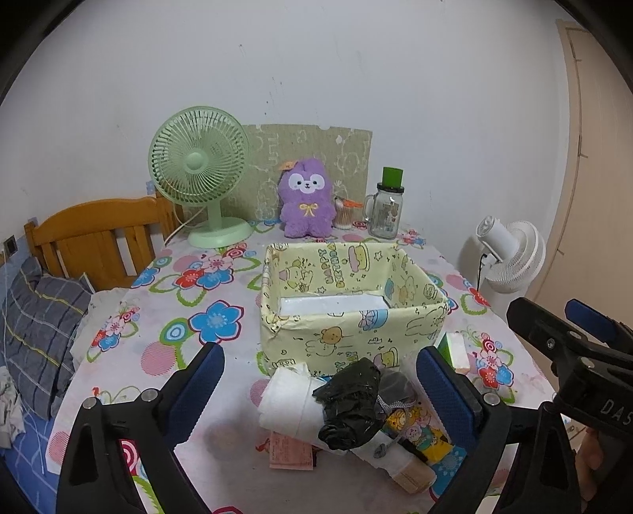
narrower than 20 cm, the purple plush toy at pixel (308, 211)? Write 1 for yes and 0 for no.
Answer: 1
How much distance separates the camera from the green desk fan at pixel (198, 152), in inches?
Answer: about 14.9 in
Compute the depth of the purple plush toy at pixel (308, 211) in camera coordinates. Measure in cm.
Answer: about 57.2 cm
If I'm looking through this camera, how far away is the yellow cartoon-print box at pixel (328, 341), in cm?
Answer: about 22.2 cm
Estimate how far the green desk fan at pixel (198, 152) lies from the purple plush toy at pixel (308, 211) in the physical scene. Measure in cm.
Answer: about 29.2 cm
